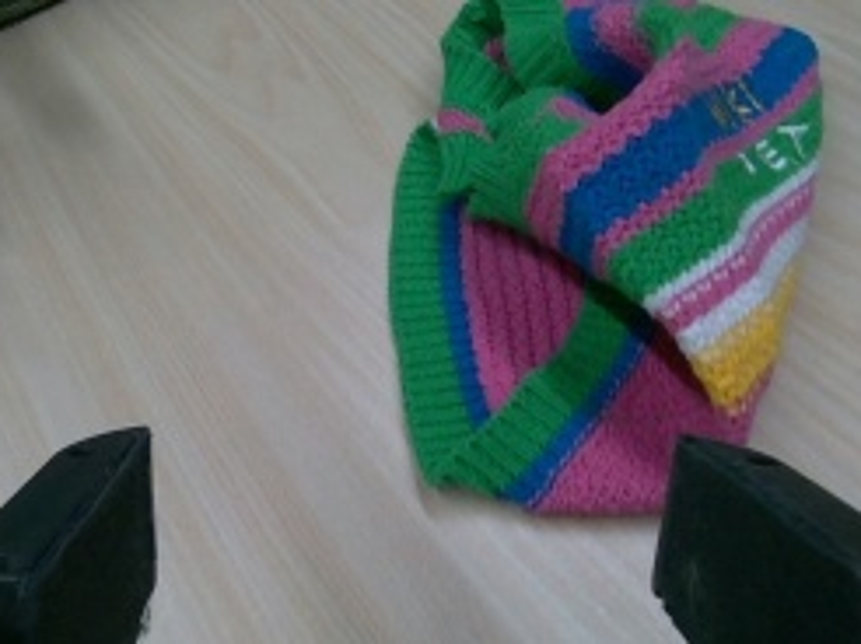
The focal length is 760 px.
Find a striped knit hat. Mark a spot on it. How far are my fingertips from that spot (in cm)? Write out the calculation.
Where the fingertips would meet: at (391, 464), depth ≈ 11.2 cm
Striped knit hat: at (607, 169), depth ≈ 18.4 cm
Ahead = object depth − fingertip depth = 18.4 − 11.2 = 7.2 cm
Right of the fingertips ≈ 5.8 cm
Down from the fingertips ≈ -6.7 cm
Total distance = √(ahead² + right² + down²) = √(7.2² + 5.8² + (-6.7)²) = 11.4 cm
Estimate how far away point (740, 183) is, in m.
0.203
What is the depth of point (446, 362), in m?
0.227
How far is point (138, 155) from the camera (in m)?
0.305
